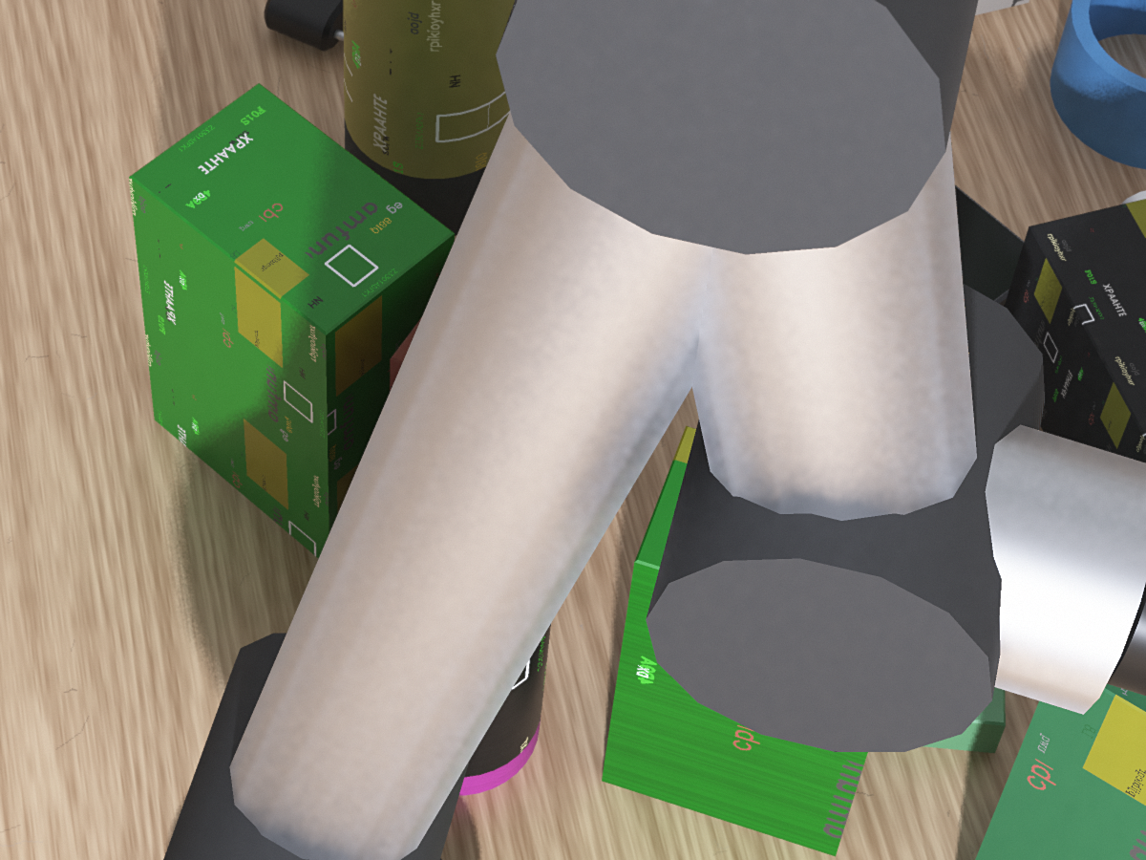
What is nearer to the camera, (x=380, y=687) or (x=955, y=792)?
(x=380, y=687)

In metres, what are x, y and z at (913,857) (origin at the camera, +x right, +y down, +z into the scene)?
(0.129, 0.162, 1.058)

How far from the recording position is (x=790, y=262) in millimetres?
577

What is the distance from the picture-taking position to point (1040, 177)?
125.7cm

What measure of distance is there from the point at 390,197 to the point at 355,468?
0.114 m

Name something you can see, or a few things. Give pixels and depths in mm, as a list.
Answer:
- plug [307,21]: 1259 mm

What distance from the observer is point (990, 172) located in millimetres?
1257

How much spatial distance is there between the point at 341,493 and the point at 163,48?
0.951 feet

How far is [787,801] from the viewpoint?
1034mm

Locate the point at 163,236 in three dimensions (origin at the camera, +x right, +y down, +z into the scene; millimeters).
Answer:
(-151, -72, 1034)

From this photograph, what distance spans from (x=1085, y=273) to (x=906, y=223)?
22.22 inches

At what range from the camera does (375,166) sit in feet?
3.899

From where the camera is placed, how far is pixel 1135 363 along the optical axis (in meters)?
1.102

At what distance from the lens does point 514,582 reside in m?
0.704

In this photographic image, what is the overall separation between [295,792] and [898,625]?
24.1 centimetres

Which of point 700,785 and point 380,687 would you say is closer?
point 380,687

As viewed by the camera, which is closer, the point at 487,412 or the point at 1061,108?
the point at 487,412

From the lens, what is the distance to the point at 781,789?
102.9 cm
